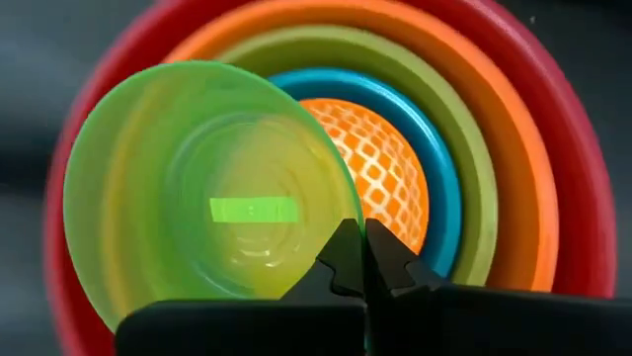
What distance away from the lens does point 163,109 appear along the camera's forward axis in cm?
13.0

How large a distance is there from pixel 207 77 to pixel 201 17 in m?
0.083

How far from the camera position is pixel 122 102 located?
0.124 metres

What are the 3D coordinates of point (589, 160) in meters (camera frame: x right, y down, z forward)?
(0.123, -0.008, 0.143)

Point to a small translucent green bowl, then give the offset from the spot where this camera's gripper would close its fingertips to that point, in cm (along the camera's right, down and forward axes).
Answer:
(202,188), offset (-6.2, -1.4, 3.7)

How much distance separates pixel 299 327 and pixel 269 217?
11.1 centimetres

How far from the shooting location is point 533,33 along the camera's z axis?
229mm

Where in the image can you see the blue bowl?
(434,178)

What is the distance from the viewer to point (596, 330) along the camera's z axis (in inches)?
1.36

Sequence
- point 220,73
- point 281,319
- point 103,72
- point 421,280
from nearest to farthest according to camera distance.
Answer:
point 281,319
point 421,280
point 220,73
point 103,72

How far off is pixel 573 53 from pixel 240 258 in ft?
0.850

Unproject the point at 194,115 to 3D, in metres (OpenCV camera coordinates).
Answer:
(-0.051, -0.027, 0.133)

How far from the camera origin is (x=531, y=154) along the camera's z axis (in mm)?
144

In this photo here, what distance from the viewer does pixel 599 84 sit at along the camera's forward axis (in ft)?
0.706

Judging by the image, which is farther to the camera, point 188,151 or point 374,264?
point 188,151

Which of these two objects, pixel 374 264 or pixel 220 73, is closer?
pixel 374 264

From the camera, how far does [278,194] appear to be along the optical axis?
0.143 m

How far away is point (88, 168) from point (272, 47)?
0.350 feet

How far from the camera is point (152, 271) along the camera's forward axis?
0.470 ft
